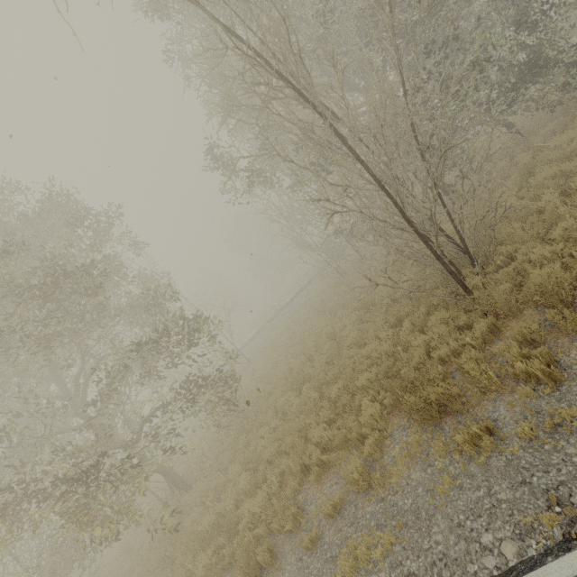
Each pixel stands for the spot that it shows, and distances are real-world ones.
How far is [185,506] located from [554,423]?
11910 millimetres

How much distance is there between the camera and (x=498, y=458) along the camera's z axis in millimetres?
4055

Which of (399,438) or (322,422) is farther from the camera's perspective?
(322,422)

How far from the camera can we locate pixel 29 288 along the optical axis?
7.46 metres

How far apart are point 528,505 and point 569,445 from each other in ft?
2.91

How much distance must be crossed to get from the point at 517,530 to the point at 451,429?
1729mm

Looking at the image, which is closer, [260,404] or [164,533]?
[164,533]

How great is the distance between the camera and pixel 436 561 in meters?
3.68

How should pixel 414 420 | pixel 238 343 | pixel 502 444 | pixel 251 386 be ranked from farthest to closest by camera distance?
pixel 238 343 → pixel 251 386 → pixel 414 420 → pixel 502 444

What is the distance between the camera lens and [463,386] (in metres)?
5.48

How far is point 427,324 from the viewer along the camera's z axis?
7.48m

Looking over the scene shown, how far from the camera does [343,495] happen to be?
573 cm

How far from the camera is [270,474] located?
25.1 ft

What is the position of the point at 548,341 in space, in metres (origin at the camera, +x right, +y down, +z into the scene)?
(4.36, 0.88, 4.84)

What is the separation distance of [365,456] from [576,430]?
3616 millimetres

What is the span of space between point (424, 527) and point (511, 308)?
443 centimetres

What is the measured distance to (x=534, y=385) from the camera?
4.44m

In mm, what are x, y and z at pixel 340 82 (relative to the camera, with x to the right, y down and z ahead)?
(1223, -4862, 6809)

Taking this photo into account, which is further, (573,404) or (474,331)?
(474,331)

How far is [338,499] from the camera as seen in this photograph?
5.52m

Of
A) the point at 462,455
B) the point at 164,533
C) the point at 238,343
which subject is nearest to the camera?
the point at 462,455
